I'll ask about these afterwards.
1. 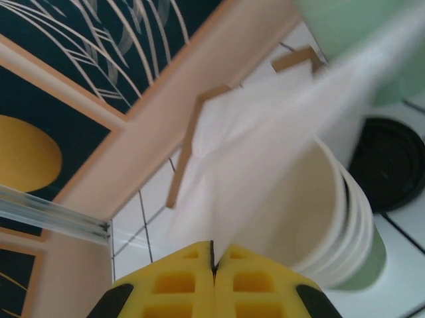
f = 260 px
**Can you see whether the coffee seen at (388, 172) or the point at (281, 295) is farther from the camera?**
coffee seen at (388, 172)

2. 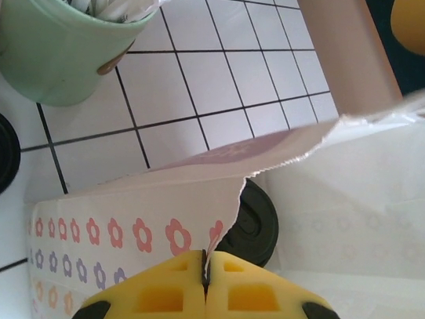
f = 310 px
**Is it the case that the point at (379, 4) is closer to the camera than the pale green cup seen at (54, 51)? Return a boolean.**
False

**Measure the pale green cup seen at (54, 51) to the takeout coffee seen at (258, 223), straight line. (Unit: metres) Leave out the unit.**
0.218

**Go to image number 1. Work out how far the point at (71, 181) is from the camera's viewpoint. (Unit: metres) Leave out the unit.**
0.546

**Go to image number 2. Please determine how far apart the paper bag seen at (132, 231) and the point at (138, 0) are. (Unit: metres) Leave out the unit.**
0.130

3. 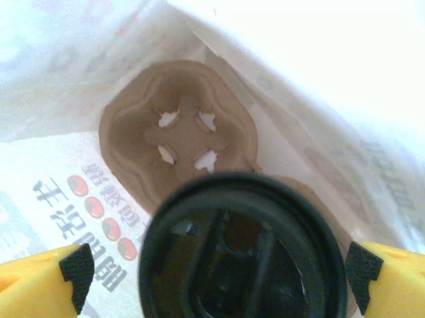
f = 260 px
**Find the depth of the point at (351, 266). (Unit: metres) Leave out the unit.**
0.090

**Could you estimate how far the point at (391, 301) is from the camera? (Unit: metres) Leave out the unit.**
0.070

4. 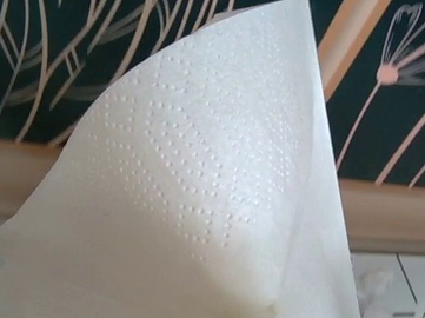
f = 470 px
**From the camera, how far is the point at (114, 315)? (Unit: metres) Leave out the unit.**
0.137

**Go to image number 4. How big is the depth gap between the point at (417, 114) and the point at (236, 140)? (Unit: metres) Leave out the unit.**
0.408

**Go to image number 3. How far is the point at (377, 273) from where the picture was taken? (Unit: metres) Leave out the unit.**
0.076

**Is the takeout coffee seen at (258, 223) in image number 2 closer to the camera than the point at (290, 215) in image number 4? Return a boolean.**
False

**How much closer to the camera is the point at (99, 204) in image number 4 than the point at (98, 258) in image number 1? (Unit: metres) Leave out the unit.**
0.454

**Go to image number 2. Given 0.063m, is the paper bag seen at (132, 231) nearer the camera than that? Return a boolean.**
False

